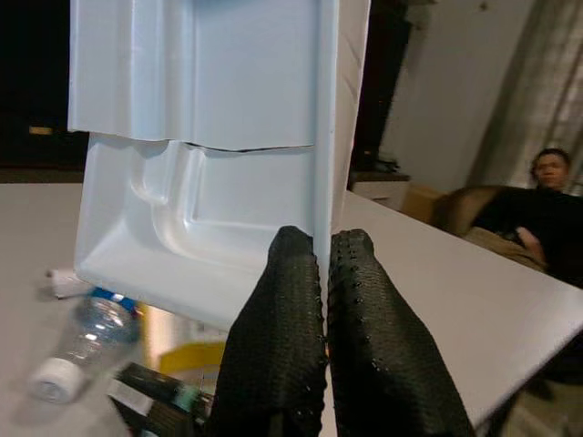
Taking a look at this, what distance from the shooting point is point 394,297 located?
0.07 metres

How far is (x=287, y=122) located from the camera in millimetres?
141

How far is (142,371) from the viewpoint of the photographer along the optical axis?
252 mm

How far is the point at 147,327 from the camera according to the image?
0.29 m

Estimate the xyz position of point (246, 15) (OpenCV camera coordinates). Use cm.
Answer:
(-1.9, -7.8, 14.3)

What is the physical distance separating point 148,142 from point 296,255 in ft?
0.35

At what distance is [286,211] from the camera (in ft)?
0.47

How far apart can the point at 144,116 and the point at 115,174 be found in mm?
27

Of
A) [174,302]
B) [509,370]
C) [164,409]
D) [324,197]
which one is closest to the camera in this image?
[324,197]

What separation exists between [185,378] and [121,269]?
0.18m

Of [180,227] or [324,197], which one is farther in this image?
[180,227]

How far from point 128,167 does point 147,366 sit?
0.622ft

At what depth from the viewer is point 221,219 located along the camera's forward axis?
0.16 meters

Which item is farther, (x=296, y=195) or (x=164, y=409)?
(x=164, y=409)

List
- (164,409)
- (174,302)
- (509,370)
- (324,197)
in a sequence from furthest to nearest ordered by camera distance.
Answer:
(509,370) → (164,409) → (174,302) → (324,197)

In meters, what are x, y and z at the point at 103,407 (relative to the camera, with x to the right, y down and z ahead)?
(-0.134, 0.136, 0.257)

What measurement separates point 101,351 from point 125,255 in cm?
19.1

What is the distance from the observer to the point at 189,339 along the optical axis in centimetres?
29.4

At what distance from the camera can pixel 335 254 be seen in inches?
3.28

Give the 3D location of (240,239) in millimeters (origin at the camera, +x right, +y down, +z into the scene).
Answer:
(-22, 11, 151)

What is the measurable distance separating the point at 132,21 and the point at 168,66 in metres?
0.02

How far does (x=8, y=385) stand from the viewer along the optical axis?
261mm
